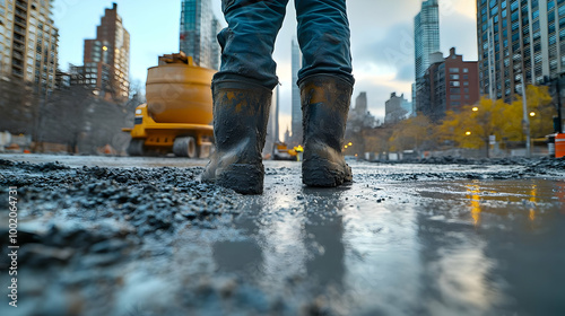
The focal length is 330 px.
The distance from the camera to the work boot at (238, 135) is 33.7 inches.
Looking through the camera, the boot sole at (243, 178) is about 31.4 inches away.
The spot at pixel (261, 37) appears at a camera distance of 34.9 inches.
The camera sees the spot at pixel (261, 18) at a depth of 35.3 inches.
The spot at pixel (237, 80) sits 33.8 inches from the camera.
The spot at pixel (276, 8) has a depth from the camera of 36.5 inches.
